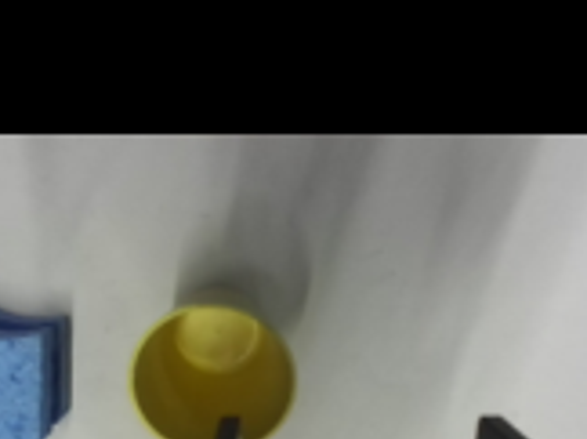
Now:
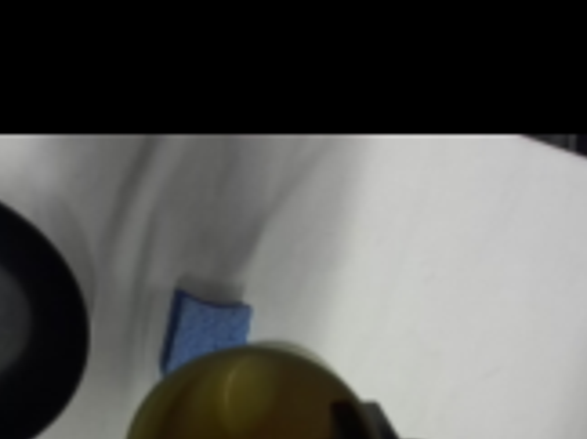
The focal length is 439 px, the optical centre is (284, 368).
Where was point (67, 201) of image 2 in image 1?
out of view
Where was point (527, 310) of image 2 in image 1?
[584, 326]
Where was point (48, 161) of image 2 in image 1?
out of view
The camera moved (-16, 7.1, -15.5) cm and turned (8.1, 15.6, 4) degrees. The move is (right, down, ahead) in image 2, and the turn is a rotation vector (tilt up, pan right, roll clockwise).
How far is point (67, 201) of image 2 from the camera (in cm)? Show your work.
Match in image 1: out of view, so can't triangulate
Estimated depth: about 31.6 cm
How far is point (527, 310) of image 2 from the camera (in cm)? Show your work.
Match in image 1: (584, 326)
Lens distortion: small
Without the rotation = (584, 326) rotated by (-8.1, -15.6, -4) degrees = (431, 376)
Disparity in x = 431 - 527 = -96 px
Pixels from centre = 431 - 284 = 147 px
Depth = (focal length * move right - pixels from centre * move ahead) / disparity = (439 * (-16) - 147 * (-15.5)) / (-96) = (-7024 - (-2278.5)) / (-96) = -4745.5 / (-96) = 49.4 cm
